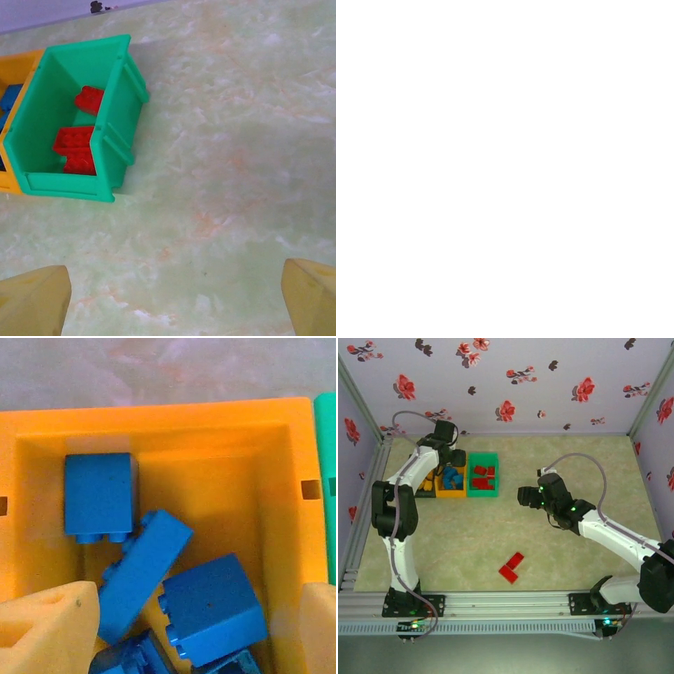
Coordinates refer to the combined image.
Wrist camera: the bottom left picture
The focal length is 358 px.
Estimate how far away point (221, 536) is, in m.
0.201
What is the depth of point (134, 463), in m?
0.184
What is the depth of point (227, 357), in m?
0.215
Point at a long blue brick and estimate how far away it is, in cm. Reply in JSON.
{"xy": [142, 568], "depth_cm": 16.7}
